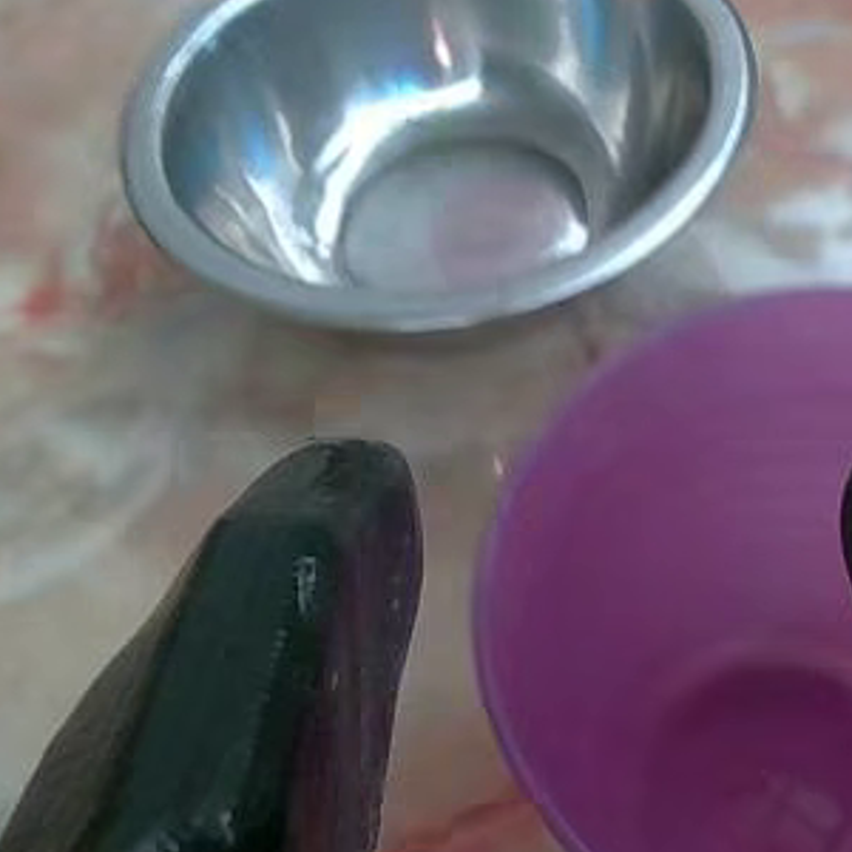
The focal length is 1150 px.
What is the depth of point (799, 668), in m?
0.186
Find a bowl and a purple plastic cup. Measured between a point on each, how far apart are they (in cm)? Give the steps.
Bowl: at (444, 123), depth ≈ 26.5 cm
Purple plastic cup: at (685, 680), depth ≈ 18.1 cm
Offset in the image plane ≈ 11.7 cm
Depth offset = 26.5 - 18.1 = 8.4 cm
Distance = √(offset in the image plane² + depth offset²) = √(11.7² + 8.4²) = 14.4 cm
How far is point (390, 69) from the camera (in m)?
0.263
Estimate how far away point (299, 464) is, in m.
0.094
